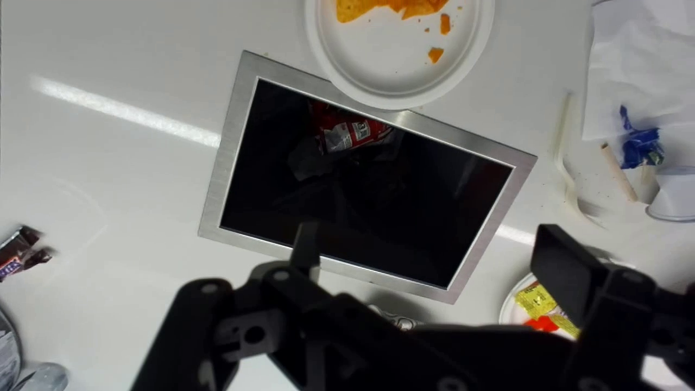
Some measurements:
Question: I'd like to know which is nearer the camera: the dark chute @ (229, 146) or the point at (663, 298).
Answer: the point at (663, 298)

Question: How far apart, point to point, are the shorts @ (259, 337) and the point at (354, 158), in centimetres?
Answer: This photo doesn't show any shorts.

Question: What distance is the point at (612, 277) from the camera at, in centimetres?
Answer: roughly 11.7 centimeters

